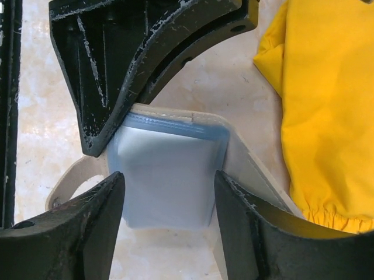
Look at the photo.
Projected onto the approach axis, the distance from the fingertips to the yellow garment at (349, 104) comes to 9.2 centimeters.
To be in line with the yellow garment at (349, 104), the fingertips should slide 16.2 centimeters right.
